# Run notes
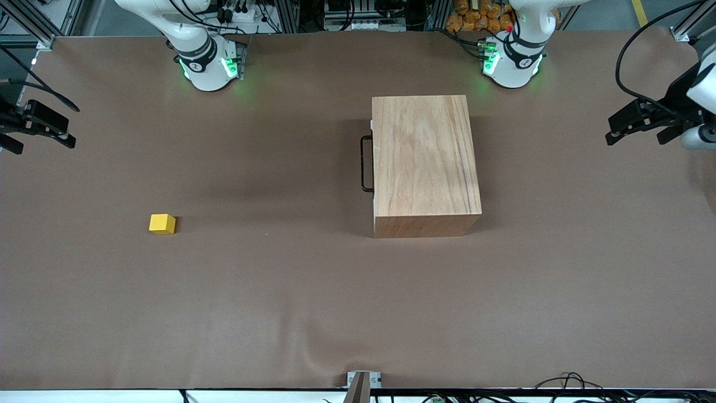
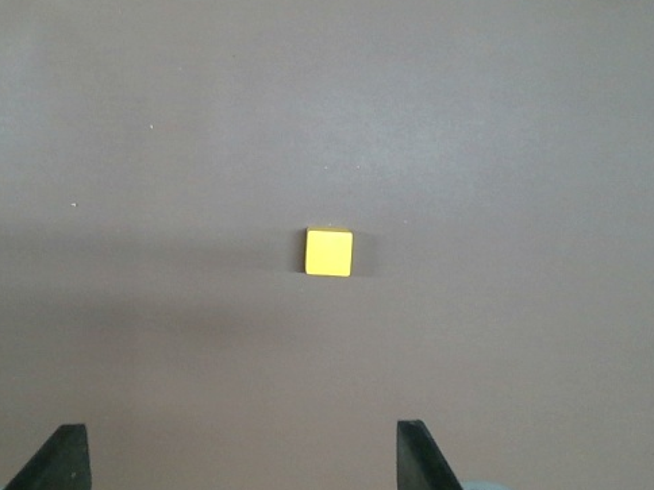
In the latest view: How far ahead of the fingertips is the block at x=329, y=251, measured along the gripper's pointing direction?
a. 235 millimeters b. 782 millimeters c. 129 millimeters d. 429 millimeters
d. 429 millimeters
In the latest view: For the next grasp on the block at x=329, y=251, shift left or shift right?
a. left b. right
b. right
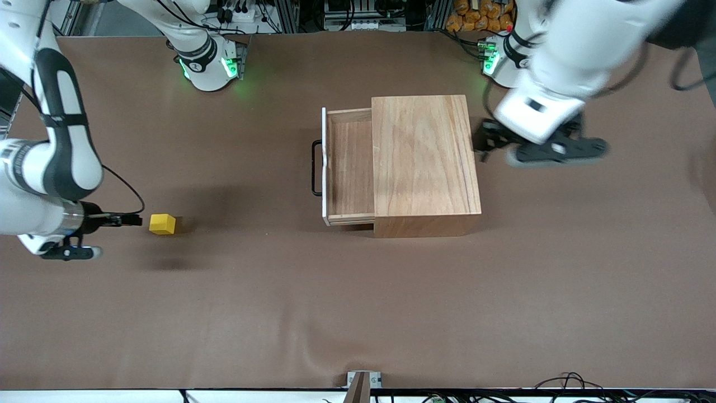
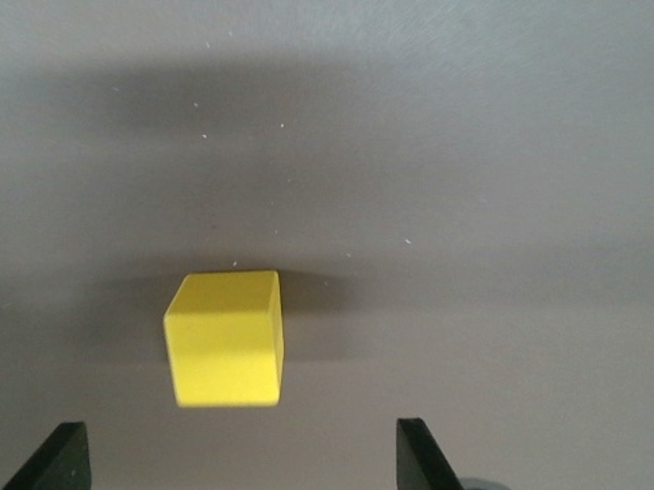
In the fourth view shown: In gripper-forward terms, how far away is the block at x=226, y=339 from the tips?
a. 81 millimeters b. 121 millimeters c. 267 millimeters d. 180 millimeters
a. 81 millimeters
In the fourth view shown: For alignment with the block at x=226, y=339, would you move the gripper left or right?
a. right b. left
b. left
